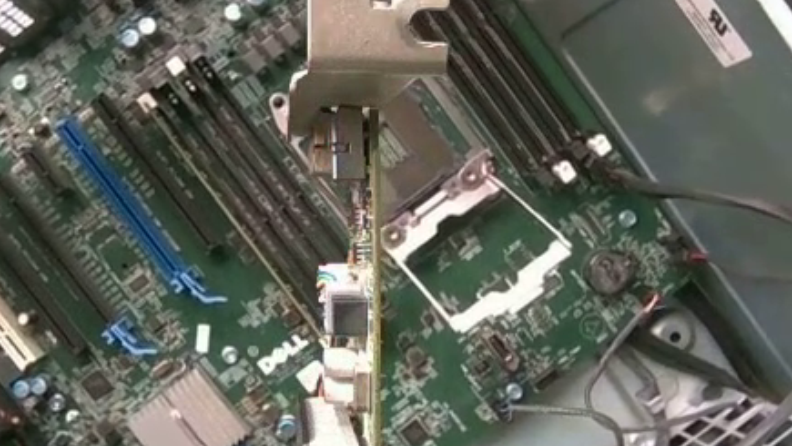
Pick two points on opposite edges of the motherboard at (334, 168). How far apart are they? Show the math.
Real size ~ 30.6 cm
Edges: (20, 406), (529, 22)
Apparent size = sqrt((529 - 20)**2 + (406 - 22)**2) = 638 px
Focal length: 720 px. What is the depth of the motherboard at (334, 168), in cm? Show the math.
Distance = focal length * real size / apparent size = 720 * 30.6 / 638 = 34.5 cm
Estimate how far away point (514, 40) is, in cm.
33.9
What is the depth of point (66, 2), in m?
0.339
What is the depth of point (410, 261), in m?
0.341
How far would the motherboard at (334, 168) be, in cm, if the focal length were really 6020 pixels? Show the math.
Distance = focal length * real size / apparent size = 6020 * 30.6 / 638 = 288.7 cm
